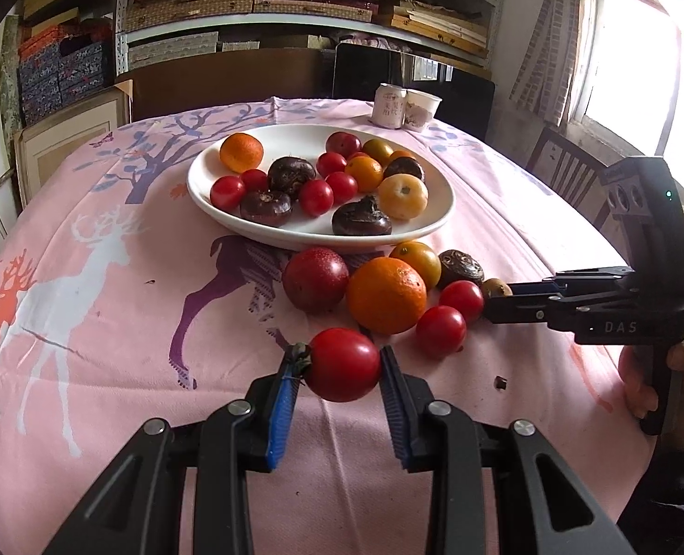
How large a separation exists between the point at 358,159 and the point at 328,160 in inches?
1.30

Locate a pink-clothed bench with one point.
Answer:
[110,331]

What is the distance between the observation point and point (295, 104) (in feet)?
1.851

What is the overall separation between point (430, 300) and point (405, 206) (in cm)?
8.5

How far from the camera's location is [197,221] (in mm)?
225

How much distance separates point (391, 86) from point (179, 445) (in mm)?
617

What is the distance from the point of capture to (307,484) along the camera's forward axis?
103 mm

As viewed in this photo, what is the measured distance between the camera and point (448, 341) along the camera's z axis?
14.7 cm

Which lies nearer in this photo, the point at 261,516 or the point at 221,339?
the point at 261,516

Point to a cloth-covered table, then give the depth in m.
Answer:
[110,304], 0.151 m

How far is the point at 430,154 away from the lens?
429mm

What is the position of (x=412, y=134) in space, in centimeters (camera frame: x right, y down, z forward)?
(13.8, -28.2, 50.1)

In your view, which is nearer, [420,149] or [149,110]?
[420,149]

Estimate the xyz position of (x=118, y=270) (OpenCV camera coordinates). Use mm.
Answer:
(-173, -6, 173)

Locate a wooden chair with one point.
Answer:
(570, 174)

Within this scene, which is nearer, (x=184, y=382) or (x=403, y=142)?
(x=184, y=382)

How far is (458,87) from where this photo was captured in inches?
45.78

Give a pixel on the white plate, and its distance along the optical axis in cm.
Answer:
(231, 227), 18.4 cm

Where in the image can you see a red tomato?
[343,364]

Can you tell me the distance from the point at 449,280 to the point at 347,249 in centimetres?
7.6

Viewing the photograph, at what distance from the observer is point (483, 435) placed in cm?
6.8

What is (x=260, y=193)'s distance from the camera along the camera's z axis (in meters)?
0.215
